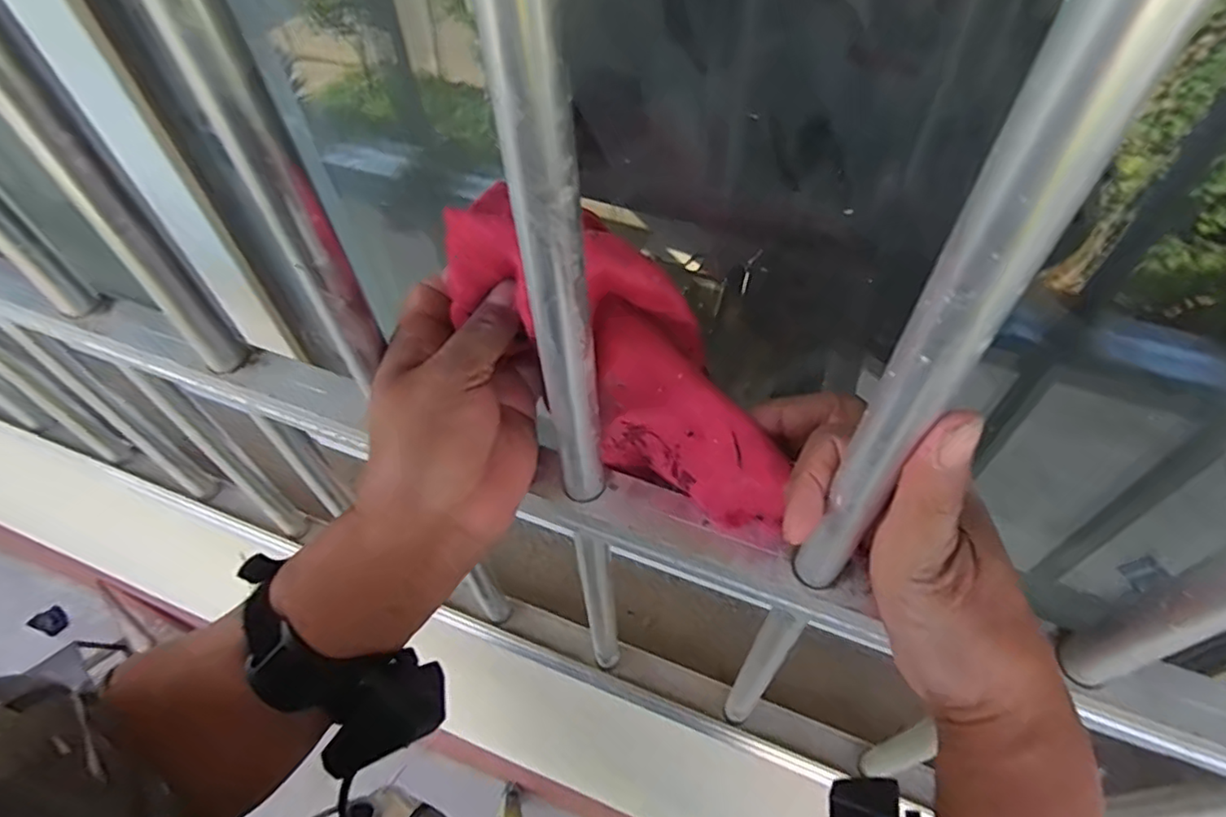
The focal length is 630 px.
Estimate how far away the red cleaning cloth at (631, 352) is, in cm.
32.5
